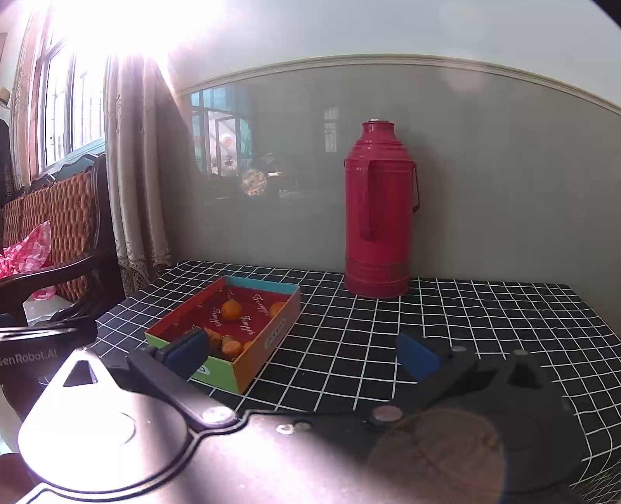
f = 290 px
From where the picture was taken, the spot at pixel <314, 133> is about 26.1 in away.
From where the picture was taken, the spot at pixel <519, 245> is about 23.0 in away.
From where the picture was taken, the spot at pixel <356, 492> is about 1.4 in away.
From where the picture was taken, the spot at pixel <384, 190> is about 20.2 in away.
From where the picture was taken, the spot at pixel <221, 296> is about 22.4 in away.
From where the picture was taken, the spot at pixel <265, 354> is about 16.0 in away.
